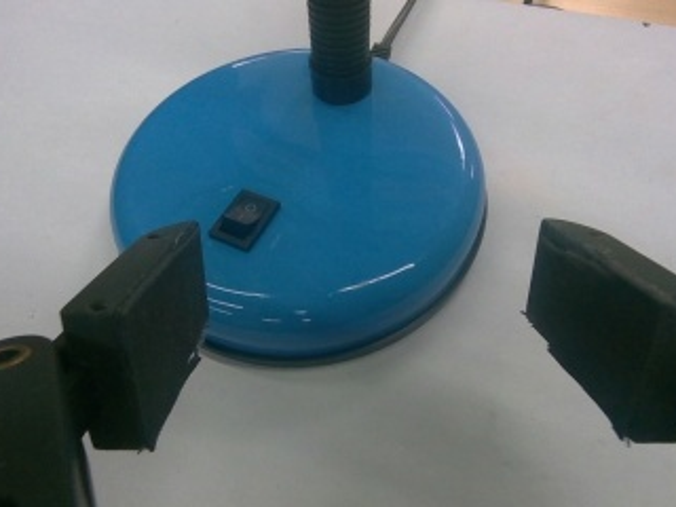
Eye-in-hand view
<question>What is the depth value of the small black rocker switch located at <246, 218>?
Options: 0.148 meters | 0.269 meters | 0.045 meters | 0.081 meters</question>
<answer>0.148 meters</answer>
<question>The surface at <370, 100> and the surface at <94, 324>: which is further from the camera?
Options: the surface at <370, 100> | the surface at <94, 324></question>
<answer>the surface at <370, 100></answer>
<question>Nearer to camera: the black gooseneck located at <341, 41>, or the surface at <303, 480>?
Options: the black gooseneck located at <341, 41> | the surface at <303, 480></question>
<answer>the surface at <303, 480></answer>
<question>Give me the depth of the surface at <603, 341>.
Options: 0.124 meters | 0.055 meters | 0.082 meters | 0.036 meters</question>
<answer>0.082 meters</answer>
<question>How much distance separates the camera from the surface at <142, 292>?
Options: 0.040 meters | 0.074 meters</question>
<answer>0.074 meters</answer>
